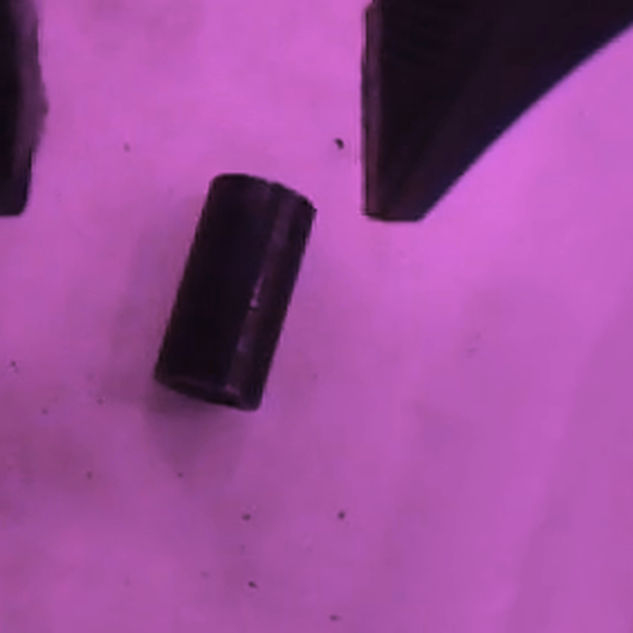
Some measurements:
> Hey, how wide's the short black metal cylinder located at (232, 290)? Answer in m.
I'd estimate 0.018 m.
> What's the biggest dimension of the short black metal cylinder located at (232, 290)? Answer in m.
My estimate is 0.036 m.
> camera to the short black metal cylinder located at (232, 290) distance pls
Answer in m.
Roughly 0.173 m from the viewpoint.
